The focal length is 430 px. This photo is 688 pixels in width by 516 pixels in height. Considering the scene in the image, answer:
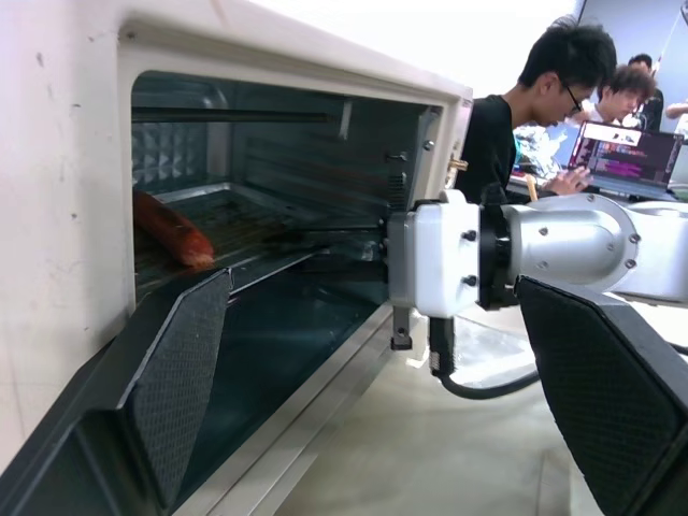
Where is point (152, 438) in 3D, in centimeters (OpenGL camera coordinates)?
(-2.8, -2.6, -6.2)

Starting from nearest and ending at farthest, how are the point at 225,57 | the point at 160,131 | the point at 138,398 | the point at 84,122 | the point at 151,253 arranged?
1. the point at 138,398
2. the point at 84,122
3. the point at 225,57
4. the point at 151,253
5. the point at 160,131

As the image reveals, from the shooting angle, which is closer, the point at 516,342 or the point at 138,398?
the point at 138,398

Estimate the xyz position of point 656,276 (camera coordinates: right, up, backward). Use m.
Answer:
(0.168, -0.009, -0.224)

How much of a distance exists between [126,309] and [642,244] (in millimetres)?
244

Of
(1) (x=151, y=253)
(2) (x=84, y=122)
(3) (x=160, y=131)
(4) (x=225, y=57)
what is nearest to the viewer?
(2) (x=84, y=122)

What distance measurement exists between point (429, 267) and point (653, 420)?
13.3 cm

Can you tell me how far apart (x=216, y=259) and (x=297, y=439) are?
0.469ft

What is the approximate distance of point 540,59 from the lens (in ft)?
3.335

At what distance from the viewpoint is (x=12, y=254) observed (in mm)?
86

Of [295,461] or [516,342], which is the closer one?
[295,461]

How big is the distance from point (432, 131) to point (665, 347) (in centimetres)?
26.1

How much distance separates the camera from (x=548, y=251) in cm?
22.4

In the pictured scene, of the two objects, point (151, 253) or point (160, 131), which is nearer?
point (151, 253)

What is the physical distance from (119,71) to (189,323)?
5.5 centimetres

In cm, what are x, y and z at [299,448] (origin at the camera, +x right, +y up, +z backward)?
(-2.3, -9.8, -21.7)

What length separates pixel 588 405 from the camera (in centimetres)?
7.3

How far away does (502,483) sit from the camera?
0.827 feet

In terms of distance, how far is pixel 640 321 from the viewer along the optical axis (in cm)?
7.1

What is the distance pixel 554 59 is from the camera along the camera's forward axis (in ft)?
3.274

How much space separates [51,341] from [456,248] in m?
0.153

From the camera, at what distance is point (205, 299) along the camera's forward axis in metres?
0.087

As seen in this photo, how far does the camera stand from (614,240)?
0.220 metres
